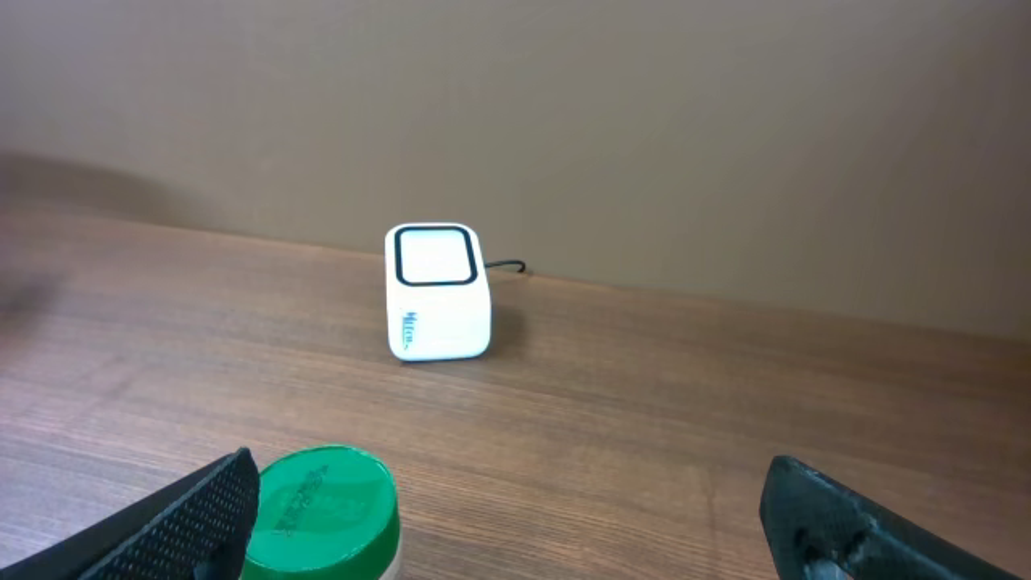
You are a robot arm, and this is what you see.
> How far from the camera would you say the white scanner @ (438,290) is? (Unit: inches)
Approximately 17.7 inches.
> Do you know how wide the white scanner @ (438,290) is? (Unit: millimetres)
Approximately 87 millimetres.
